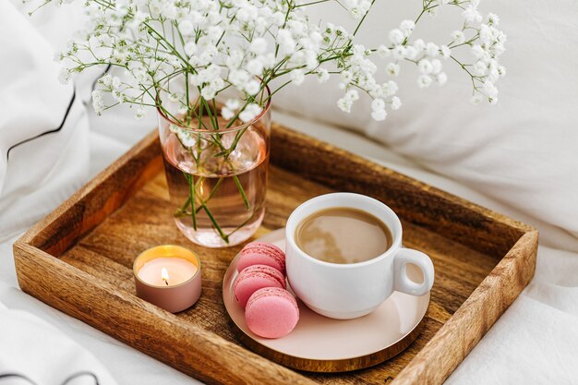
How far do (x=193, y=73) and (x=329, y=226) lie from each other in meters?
0.20

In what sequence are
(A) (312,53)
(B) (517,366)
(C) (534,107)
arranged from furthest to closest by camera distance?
1. (C) (534,107)
2. (B) (517,366)
3. (A) (312,53)

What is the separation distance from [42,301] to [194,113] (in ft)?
0.86

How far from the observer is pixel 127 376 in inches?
27.4

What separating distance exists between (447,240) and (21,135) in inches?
20.4

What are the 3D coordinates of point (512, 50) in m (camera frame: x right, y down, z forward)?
(0.25, -0.16, 0.81)

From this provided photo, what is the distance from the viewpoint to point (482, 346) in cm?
72

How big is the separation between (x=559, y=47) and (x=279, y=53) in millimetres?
330

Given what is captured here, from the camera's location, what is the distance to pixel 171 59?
66 cm

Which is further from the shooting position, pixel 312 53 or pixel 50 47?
pixel 50 47

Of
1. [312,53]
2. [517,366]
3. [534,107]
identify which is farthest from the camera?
[534,107]

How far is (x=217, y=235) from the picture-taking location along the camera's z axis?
2.74 ft

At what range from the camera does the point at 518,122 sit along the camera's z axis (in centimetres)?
83

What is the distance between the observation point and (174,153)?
80cm

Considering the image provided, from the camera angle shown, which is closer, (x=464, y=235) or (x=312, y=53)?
(x=312, y=53)

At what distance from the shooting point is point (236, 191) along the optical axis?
80cm

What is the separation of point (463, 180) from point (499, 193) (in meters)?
0.05

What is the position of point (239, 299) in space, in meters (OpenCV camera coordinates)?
(-0.05, 0.11, 0.72)

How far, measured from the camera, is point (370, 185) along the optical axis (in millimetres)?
906

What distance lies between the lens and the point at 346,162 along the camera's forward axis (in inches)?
36.1

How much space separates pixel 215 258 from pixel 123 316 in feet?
0.49

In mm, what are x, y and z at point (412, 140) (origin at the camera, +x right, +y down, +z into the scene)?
(158, -66, 936)
